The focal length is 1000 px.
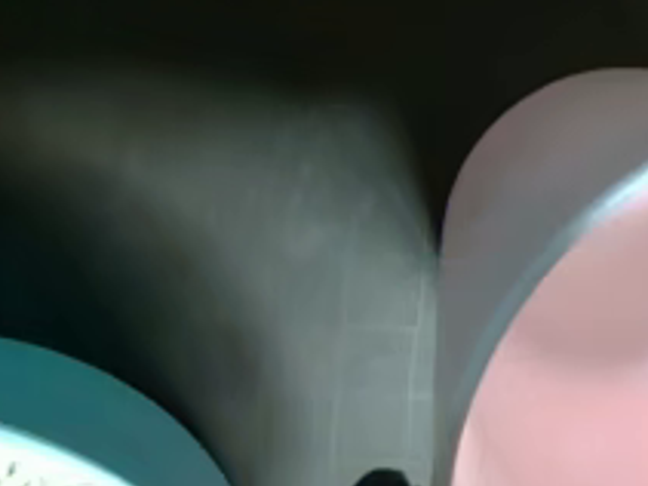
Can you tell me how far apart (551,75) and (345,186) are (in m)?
0.037

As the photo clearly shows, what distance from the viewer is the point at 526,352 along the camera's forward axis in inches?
5.95

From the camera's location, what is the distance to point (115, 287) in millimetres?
165

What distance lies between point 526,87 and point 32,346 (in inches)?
3.36

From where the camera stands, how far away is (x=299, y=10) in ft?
0.497

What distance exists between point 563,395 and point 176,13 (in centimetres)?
8.0

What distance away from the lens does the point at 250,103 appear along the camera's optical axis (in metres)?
0.156

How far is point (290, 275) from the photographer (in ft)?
0.539

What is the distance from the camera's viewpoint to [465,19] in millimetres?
151

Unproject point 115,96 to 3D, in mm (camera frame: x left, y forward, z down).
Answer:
(30, 156, -22)

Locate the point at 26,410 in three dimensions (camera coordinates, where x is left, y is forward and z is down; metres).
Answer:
(0.035, 0.135, 0.020)

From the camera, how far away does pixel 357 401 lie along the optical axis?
0.171 m

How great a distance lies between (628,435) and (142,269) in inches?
3.07

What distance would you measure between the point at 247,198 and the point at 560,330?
52 millimetres

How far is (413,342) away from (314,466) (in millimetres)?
27

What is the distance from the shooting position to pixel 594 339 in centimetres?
15.0

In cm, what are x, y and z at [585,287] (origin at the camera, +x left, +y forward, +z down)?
(-4.0, 14.9, 0.7)

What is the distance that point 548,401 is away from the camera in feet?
0.483
